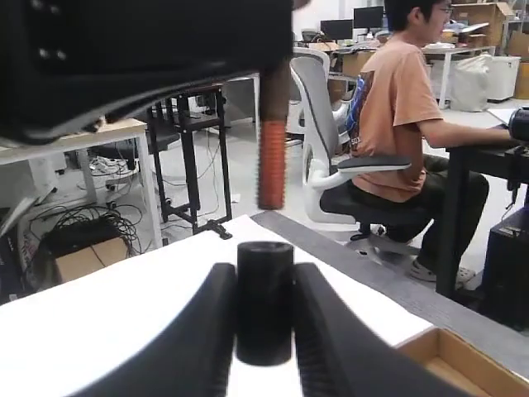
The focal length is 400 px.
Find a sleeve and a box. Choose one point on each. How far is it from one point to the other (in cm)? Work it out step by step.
Sleeve: pixel (416, 103), depth ≈ 132.4 cm
Box: pixel (91, 260), depth ≈ 188.5 cm
Gap in the image plane ≈ 143.6 cm
Depth gap = 188.5 - 132.4 = 56.1 cm
Straight-line distance = √(gap in the image plane² + depth gap²) = √(143.6² + 56.1²) = 154.2 cm
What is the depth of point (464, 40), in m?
4.464
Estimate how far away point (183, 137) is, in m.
2.198
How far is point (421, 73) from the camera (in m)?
1.342
